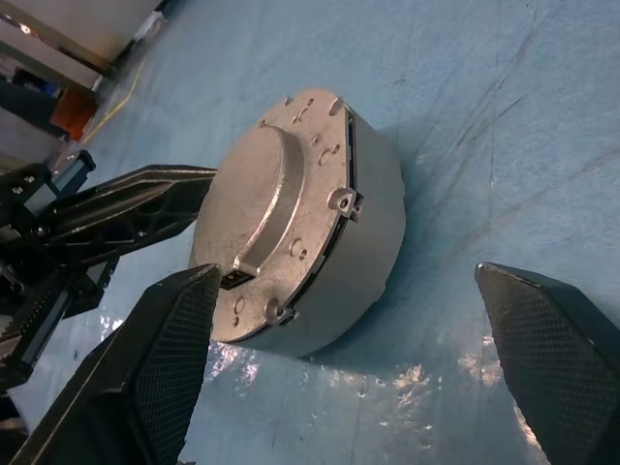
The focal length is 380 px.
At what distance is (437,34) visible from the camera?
16.3 centimetres

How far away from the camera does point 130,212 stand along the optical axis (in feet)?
0.479

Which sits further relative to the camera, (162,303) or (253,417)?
(253,417)

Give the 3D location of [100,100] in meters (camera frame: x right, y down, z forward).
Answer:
(-0.500, -0.319, 0.910)

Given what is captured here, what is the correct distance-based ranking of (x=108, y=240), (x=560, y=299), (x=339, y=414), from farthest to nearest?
1. (x=108, y=240)
2. (x=339, y=414)
3. (x=560, y=299)

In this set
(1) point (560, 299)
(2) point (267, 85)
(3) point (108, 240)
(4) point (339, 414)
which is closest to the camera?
(1) point (560, 299)

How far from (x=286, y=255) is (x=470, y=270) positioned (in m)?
0.056

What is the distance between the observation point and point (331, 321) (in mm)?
118

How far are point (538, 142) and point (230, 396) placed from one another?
0.160 metres

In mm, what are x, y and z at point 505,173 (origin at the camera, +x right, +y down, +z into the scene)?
(61, -18, 118)

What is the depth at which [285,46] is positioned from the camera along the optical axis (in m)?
0.266

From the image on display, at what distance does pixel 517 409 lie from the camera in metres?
0.094

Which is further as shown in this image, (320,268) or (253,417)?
(253,417)

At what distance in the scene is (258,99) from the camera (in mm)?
269

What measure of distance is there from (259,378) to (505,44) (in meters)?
0.163

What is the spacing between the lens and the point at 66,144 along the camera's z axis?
3.397 feet

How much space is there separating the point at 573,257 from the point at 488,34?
9.3 centimetres

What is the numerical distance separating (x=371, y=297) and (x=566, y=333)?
5.7 cm

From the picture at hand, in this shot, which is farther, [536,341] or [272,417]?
[272,417]

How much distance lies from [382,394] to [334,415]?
0.83 inches

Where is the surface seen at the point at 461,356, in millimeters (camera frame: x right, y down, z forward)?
(44, 35, 108)

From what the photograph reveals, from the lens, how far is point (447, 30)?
160 millimetres

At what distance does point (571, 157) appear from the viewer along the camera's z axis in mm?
106
